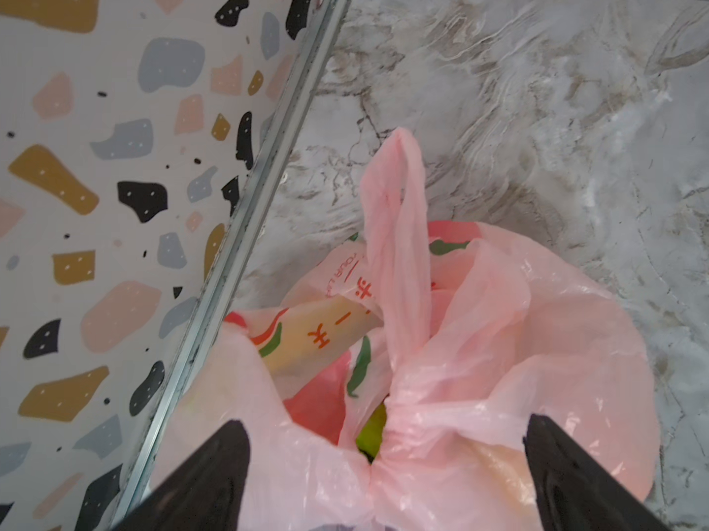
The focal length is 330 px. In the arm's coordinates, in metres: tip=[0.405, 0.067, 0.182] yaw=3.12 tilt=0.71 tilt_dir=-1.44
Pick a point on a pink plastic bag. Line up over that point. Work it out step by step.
Pink plastic bag: at (459, 357)
Going straight down, the gripper lands at: (405, 399)
Error right in the picture ~ 0.025 m
Error up in the picture ~ 0.017 m
Picture right, in the arm's axes = (cos(yaw), sin(yaw)) = (cos(3.12), sin(3.12)) = (-1.000, 0.022)
Picture up, in the arm's axes = (-sin(yaw), cos(yaw)) = (-0.022, -1.000)
Move = error right * picture right + error up * picture up = 0.025 * (-1.000, 0.022) + 0.017 * (-0.022, -1.000) = (-0.025, -0.016) m
New position = tip + move = (0.405, 0.067) + (-0.025, -0.016) = (0.380, 0.051) m
Length of the move = sqrt((-0.025)**2 + (-0.016)**2) = 0.030 m
Lined up before the move (within 0.02 m)? 0.030 >= 0.02, so no
